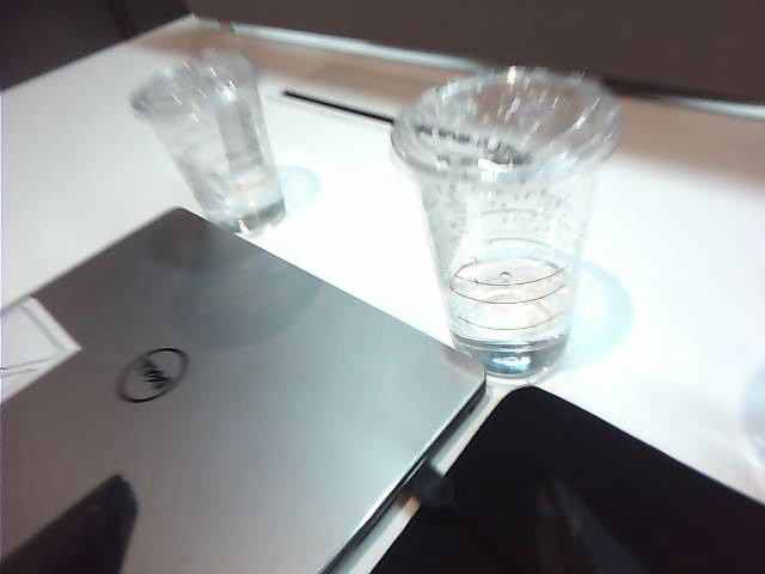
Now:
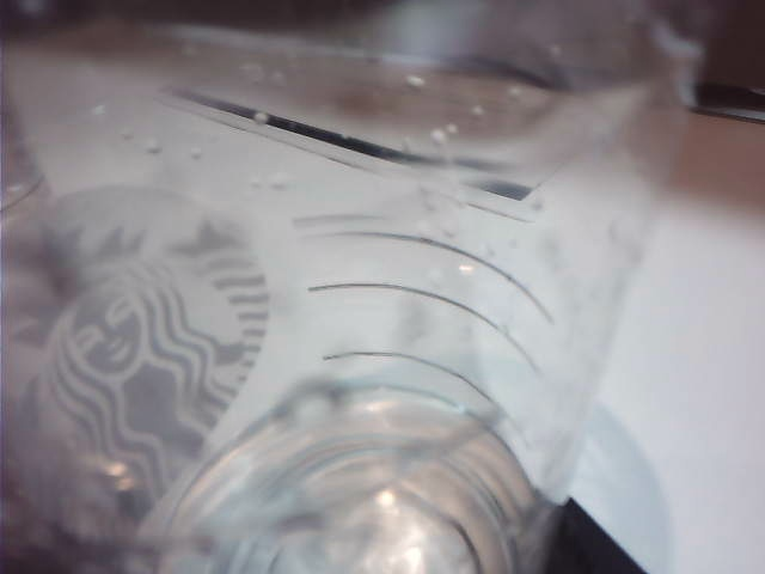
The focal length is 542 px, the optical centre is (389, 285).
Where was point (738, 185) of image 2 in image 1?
[663, 150]
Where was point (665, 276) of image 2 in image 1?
[613, 202]
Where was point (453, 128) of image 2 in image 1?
[491, 118]
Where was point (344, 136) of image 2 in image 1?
[420, 127]
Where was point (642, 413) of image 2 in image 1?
[592, 263]
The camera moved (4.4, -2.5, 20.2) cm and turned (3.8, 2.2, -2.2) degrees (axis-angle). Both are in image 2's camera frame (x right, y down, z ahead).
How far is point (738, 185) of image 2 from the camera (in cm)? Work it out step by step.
In image 1: (663, 150)
Lens distortion: small
Without the rotation = (663, 150) rotated by (-3.8, -2.2, 2.2) degrees = (638, 200)
Disparity in x = 638 − 738 = -100 px
Pixels from centre = 638 − 389 = 249 px
Depth = (focal length × move right − pixels from centre × move ahead) ÷ disparity = (542 × 4.4 − 249 × 20.2) ÷ (-100) = (2384.8 − 5029.8) ÷ (-100) = -2645 ÷ (-100) = 26.4 cm
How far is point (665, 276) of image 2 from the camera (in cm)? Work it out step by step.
In image 1: (613, 202)
Lens distortion: small
Without the rotation = (613, 202) rotated by (-3.8, -2.2, 2.2) degrees = (590, 247)
Disparity in x = 590 − 665 = -75 px
Pixels from centre = 590 − 389 = 201 px
Depth = (focal length × move right − pixels from centre × move ahead) ÷ disparity = (542 × 4.4 − 201 × 20.2) ÷ (-75) = (2384.8 − 4060.2) ÷ (-75) = -1675.4 ÷ (-75) = 22.3 cm
